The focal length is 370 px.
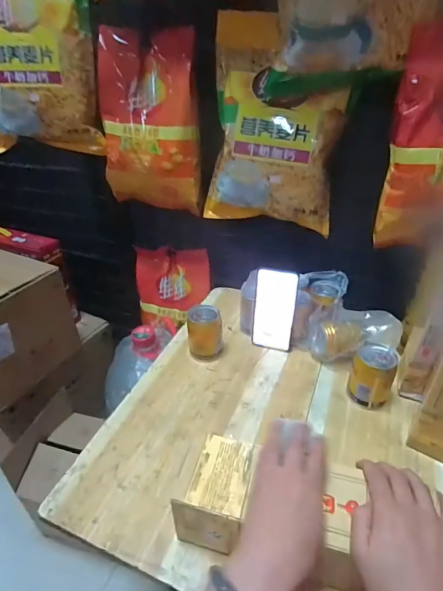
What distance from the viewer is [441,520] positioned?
1.163 ft

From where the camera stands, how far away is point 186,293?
101.0 cm

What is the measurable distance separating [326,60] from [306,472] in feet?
1.951

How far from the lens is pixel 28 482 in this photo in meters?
0.877

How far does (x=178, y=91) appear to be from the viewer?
0.741 m

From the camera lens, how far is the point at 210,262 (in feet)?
3.107

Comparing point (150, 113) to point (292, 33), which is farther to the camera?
point (150, 113)

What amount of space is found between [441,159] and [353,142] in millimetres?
197

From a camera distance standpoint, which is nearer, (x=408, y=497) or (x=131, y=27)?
(x=408, y=497)

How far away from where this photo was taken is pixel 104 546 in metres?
0.444

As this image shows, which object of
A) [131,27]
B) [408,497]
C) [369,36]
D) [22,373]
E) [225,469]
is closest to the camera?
[408,497]

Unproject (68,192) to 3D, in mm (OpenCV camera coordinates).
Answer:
(-414, -278, 1001)

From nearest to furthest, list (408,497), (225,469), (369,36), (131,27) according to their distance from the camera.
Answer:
1. (408,497)
2. (225,469)
3. (369,36)
4. (131,27)

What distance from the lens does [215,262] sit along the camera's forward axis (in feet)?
3.087

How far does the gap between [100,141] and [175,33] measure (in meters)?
0.284

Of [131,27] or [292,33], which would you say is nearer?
[292,33]

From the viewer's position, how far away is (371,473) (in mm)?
399

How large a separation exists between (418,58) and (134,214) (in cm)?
71.0

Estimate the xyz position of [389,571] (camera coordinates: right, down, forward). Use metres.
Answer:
(0.146, 0.239, 0.321)

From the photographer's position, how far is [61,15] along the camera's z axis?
2.372ft

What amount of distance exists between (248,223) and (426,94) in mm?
419

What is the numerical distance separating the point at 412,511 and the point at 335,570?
0.356 ft

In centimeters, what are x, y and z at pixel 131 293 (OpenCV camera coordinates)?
(-27.1, -0.7, 111.3)
